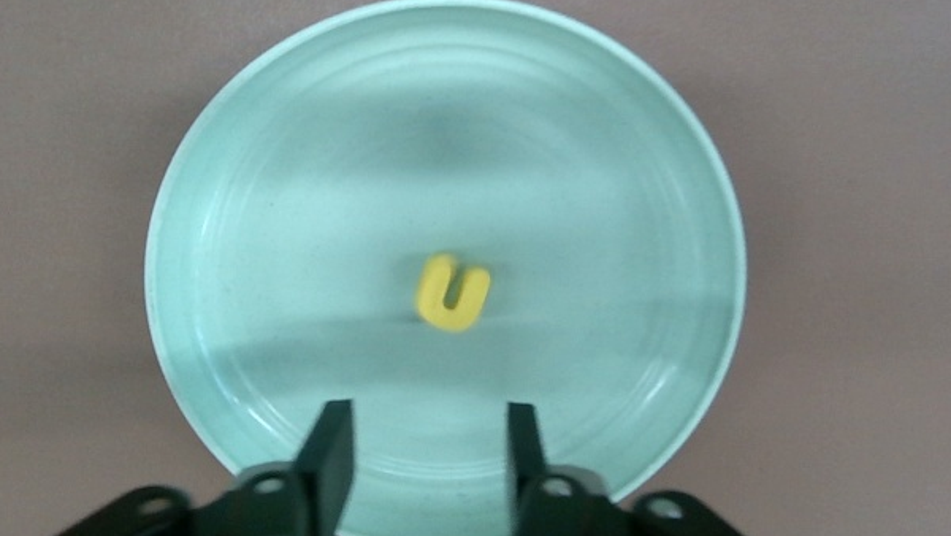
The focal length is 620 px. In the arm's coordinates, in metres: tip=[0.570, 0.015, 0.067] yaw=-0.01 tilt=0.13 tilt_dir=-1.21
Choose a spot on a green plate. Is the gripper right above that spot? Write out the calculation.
Green plate: at (595, 153)
Going straight down, the gripper lands at: (433, 333)
Error right in the image ≈ 0.058 m
Error up in the image ≈ 0.068 m
Image right, in the arm's axes = (cos(yaw), sin(yaw)) = (cos(-0.01), sin(-0.01)) = (1.000, -0.010)
Image up, in the arm's axes = (-sin(yaw), cos(yaw)) = (0.010, 1.000)
Move = error right * image right + error up * image up = 0.058 * (1.000, -0.010) + 0.068 * (0.010, 1.000) = (0.059, 0.067) m
New position = tip + move = (0.570, 0.015) + (0.059, 0.067) = (0.629, 0.082) m
Length of the move = sqrt(0.059^2 + 0.067^2) = 0.089 m
Lined up (within 0.02 m)? 0.089 >= 0.02, so no
